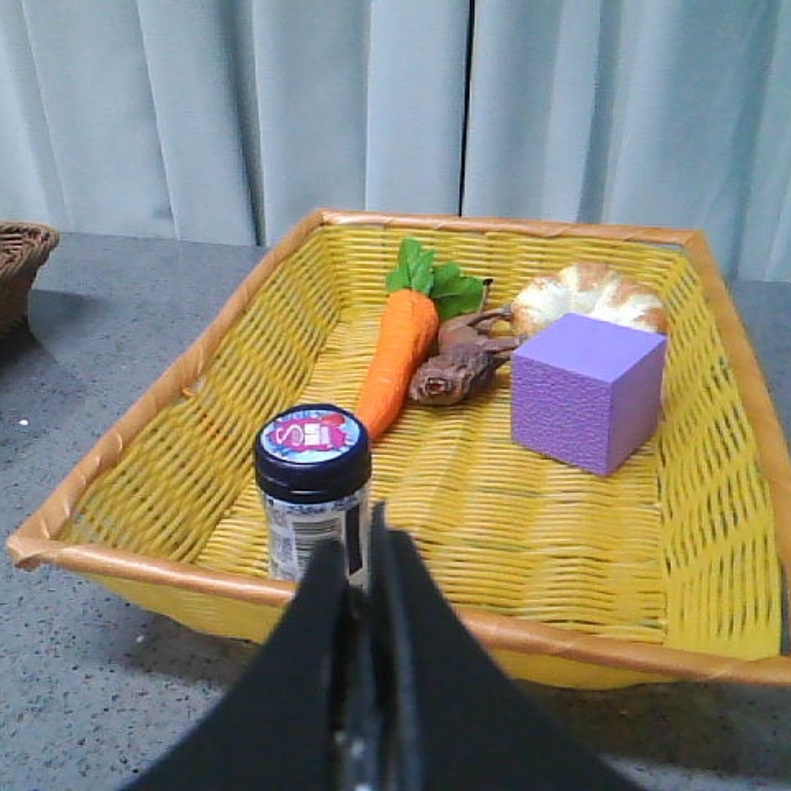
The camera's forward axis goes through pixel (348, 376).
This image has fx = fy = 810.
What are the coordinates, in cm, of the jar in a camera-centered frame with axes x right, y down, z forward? [-1.5, 2.9, 32.0]
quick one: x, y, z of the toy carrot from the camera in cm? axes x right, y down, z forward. [5.6, -5.6, 56.5]
